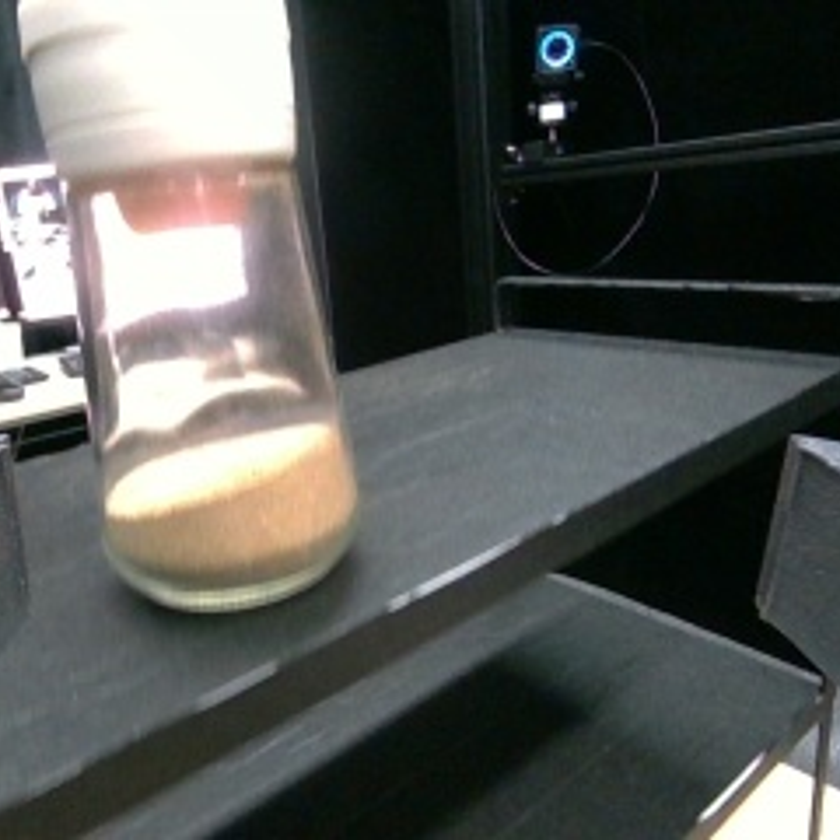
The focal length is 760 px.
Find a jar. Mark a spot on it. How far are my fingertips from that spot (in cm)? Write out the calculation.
Where the fingertips would meet: pixel (383, 464), depth ~ 11.2 cm
Jar: pixel (208, 330), depth ~ 15.8 cm
Forward = object depth - fingertip depth = 15.8 - 11.2 = 4.6 cm
Right of the fingertips ~ -3.2 cm
Down from the fingertips ~ -2.5 cm
Total distance = sqrt(forward**2 + right**2 + down**2) = sqrt(4.6**2 + (-3.2)**2 + (-2.5)**2) = 6.1 cm
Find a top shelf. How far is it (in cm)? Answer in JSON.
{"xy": [551, 435], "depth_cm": 27.8}
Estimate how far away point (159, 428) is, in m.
0.163
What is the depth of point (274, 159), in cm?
16.3
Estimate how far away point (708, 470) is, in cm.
25.6
